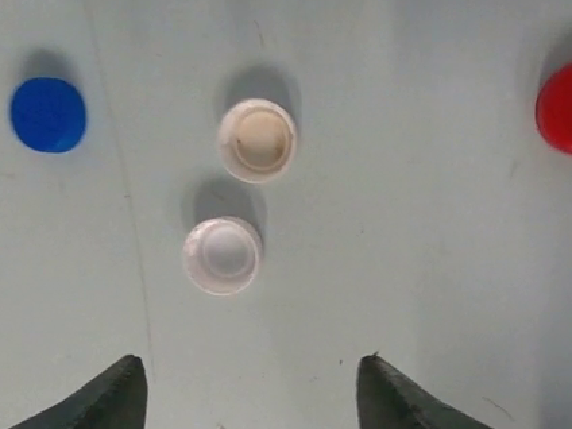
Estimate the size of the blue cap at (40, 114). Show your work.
Real size ≈ 3.2 cm
Opposite edges: (10, 114), (85, 114)
Size in pixels = 85 - 10 = 75 px
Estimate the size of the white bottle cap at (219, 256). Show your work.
Real size ≈ 3.2 cm
Opposite edges: (184, 256), (262, 256)
Size in pixels = 262 - 184 = 78 px
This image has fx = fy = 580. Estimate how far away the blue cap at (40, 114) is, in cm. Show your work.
Depth = focal length × real size / size in pixels = 580 × 3.2 / 75 = 24.7 cm
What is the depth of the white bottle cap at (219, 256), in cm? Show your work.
Depth = focal length × real size / size in pixels = 580 × 3.2 / 78 = 23.8 cm
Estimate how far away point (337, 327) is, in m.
0.240
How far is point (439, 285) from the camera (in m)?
0.225
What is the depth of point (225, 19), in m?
0.219
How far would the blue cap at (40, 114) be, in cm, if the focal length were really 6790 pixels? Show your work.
Depth = focal length × real size / size in pixels = 6790 × 3.2 / 75 = 289.7 cm
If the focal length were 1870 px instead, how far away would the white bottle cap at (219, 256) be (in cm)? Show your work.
Depth = focal length × real size / size in pixels = 1870 × 3.2 / 78 = 76.7 cm
